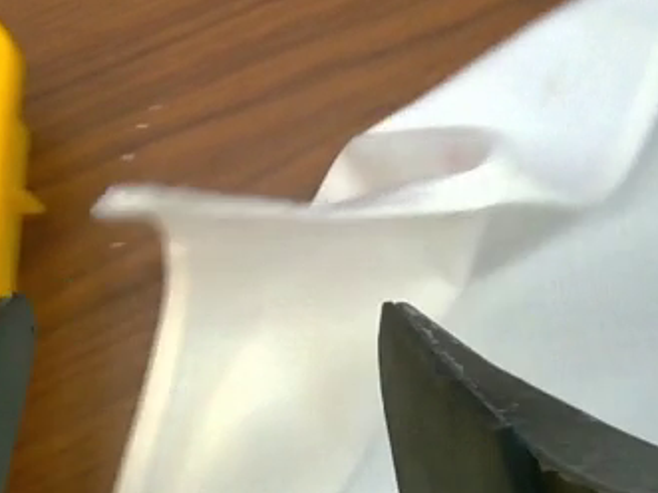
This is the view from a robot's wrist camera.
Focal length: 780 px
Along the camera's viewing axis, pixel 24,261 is 26.4 centimetres out.
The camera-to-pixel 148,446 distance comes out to 25.1 centimetres.
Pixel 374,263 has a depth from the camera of 26.8 centimetres.
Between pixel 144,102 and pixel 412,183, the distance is 10.2 centimetres.
